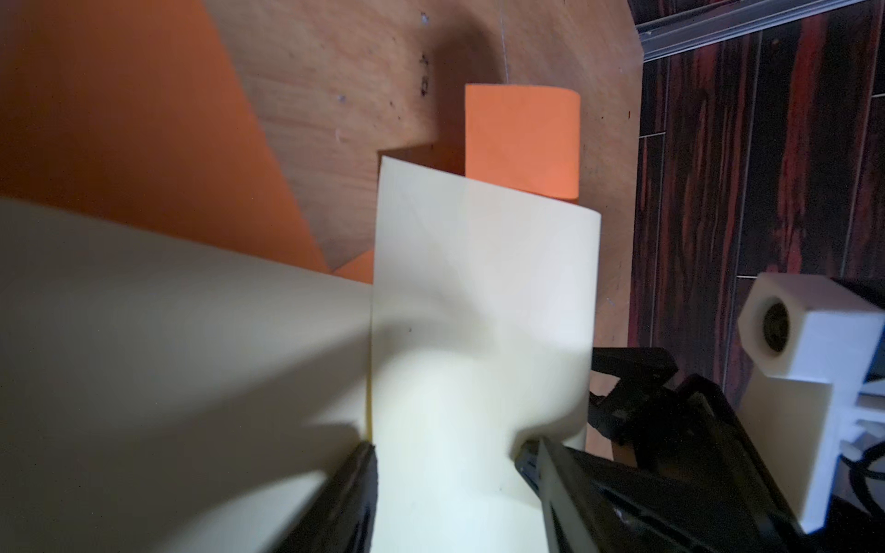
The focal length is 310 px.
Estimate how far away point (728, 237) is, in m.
0.506
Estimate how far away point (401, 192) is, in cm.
9.4
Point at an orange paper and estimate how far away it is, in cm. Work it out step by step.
Position in the image: (523, 121)
Opposite edges: (465, 139), (579, 144)
Apparent size = √((579 - 465)² + (144 - 139)²) = 114 px
Actual size ≈ 3.9 cm
Distance = focal length × actual size / apparent size = 310 × 3.9 / 114 = 10.6 cm
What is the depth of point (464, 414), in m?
0.105
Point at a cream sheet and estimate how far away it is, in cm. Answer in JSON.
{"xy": [484, 298], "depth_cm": 10.3}
